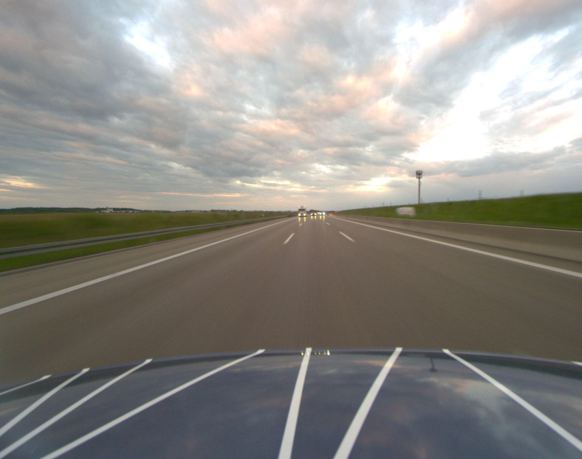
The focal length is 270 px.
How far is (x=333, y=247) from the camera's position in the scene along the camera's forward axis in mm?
12198

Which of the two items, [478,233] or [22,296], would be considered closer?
[22,296]

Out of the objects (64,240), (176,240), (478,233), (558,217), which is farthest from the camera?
(558,217)

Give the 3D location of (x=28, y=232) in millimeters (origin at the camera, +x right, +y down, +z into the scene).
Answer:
(-11045, 68, 12179)

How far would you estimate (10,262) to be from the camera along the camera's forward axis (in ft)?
27.2

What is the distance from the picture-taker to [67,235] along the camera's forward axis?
537 inches

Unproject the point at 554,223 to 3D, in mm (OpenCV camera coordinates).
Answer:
(30440, -618, 28586)

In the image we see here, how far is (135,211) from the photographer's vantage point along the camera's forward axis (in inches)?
761

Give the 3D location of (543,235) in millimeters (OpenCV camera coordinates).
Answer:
(7686, 201, 7587)

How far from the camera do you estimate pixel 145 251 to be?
1333 cm

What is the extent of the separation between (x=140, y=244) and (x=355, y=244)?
11454 millimetres

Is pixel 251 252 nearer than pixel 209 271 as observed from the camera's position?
No

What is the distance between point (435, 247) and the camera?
35.6 ft

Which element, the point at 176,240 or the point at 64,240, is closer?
the point at 64,240

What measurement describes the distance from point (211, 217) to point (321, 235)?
18670 mm

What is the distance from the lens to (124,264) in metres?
9.99

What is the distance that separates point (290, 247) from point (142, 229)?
1181 centimetres

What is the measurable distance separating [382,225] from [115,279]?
75.2ft

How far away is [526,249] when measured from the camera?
8.20 metres

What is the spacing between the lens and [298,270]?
25.4ft

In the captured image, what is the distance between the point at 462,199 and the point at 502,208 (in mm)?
16824

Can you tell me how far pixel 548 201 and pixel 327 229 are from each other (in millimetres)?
33414

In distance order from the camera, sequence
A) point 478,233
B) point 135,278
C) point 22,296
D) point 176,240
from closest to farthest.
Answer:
point 22,296 < point 135,278 < point 478,233 < point 176,240
